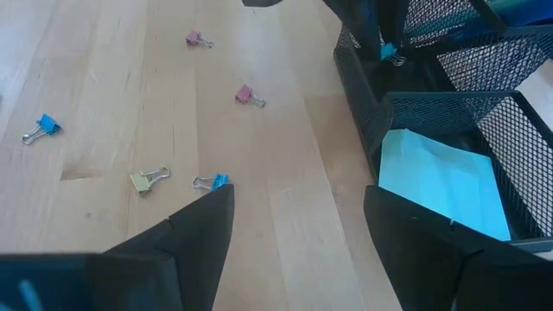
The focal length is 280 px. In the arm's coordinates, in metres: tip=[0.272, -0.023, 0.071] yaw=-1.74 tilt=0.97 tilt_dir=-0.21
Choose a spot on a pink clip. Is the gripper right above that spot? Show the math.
Pink clip: at (244, 95)
Going straight down, the gripper lands at: (286, 260)
Error right in the image ≈ -0.035 m
Error up in the image ≈ 0.137 m
Image right, in the arm's axes = (cos(yaw), sin(yaw)) = (cos(-1.74), sin(-1.74)) = (-0.168, -0.986)
Image up, in the arm's axes = (-sin(yaw), cos(yaw)) = (0.986, -0.168)
Move = error right × image right + error up × image up = -0.035 × (-0.168, -0.986) + 0.137 × (0.986, -0.168) = (0.141, 0.011) m
Target = tip + move = (0.272, -0.023) + (0.141, 0.011) = (0.413, -0.012) m
Length of the move = √(0.141² + 0.011²) = 0.141 m
Lined up (within 0.02 m)? 0.141 ≥ 0.02, so no
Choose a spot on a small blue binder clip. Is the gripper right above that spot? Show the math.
Small blue binder clip: at (48, 128)
Going straight down, the gripper lands at: (286, 260)
Error right in the image ≈ -0.178 m
Error up in the image ≈ 0.089 m
Image right, in the arm's axes = (cos(yaw), sin(yaw)) = (cos(-1.74), sin(-1.74)) = (-0.168, -0.986)
Image up, in the arm's axes = (-sin(yaw), cos(yaw)) = (0.986, -0.168)
Move = error right × image right + error up × image up = -0.178 × (-0.168, -0.986) + 0.089 × (0.986, -0.168) = (0.118, 0.161) m
Target = tip + move = (0.272, -0.023) + (0.118, 0.161) = (0.390, 0.138) m
Length of the move = √(0.118² + 0.161²) = 0.200 m
Lined up (within 0.02 m)? 0.200 ≥ 0.02, so no
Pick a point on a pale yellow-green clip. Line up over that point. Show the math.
Pale yellow-green clip: at (143, 180)
Going straight down, the gripper lands at: (286, 260)
Error right in the image ≈ -0.100 m
Error up in the image ≈ 0.050 m
Image right, in the arm's axes = (cos(yaw), sin(yaw)) = (cos(-1.74), sin(-1.74)) = (-0.168, -0.986)
Image up, in the arm's axes = (-sin(yaw), cos(yaw)) = (0.986, -0.168)
Move = error right × image right + error up × image up = -0.100 × (-0.168, -0.986) + 0.050 × (0.986, -0.168) = (0.066, 0.090) m
Target = tip + move = (0.272, -0.023) + (0.066, 0.090) = (0.338, 0.067) m
Length of the move = √(0.066² + 0.090²) = 0.112 m
Lined up to begin with (within 0.02 m)? 0.112 ≥ 0.02, so no
